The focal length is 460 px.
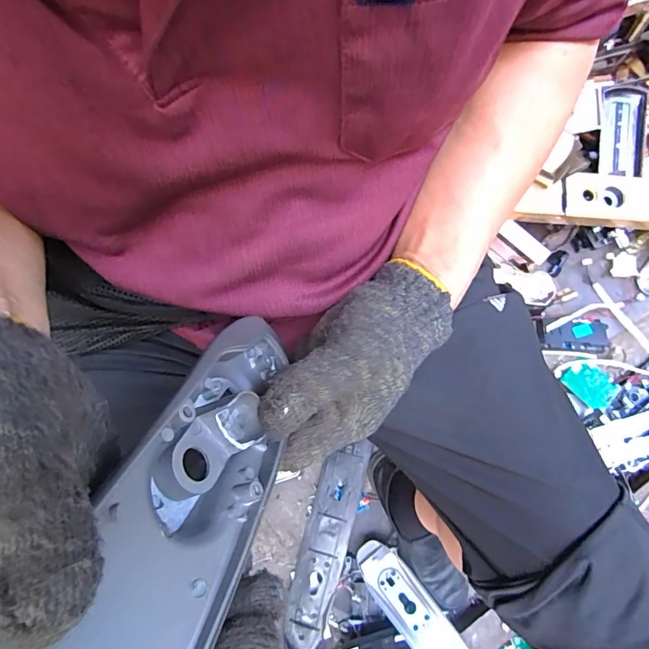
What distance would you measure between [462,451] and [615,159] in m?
0.726

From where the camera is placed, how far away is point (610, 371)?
786mm

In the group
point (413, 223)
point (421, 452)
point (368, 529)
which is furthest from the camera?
point (368, 529)

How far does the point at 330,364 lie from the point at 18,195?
0.626 feet

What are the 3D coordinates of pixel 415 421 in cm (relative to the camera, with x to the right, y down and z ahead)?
(7.2, 7.7, 35.1)

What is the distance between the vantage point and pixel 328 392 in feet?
0.765

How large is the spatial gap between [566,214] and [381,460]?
0.494 meters

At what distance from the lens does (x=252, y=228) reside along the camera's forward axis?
0.284 m

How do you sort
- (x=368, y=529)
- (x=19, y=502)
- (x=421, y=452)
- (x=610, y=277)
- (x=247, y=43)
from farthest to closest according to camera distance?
1. (x=610, y=277)
2. (x=368, y=529)
3. (x=421, y=452)
4. (x=247, y=43)
5. (x=19, y=502)

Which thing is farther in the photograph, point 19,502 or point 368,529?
point 368,529

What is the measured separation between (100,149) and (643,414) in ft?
2.939

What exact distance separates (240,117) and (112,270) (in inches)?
5.66

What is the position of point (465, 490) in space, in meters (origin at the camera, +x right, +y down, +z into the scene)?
(0.105, 0.124, 0.325)

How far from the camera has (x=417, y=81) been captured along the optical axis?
0.209 meters

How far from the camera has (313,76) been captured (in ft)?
0.682

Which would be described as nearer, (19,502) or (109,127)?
(19,502)

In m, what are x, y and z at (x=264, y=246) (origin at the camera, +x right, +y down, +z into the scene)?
(-0.036, -0.047, 0.289)

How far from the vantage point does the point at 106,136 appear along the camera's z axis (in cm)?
21.6

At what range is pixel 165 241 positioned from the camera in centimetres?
29.6

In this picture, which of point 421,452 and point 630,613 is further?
point 421,452

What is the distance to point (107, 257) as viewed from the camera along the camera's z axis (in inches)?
12.02

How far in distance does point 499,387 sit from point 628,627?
0.168m

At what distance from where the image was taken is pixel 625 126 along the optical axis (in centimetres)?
78.8
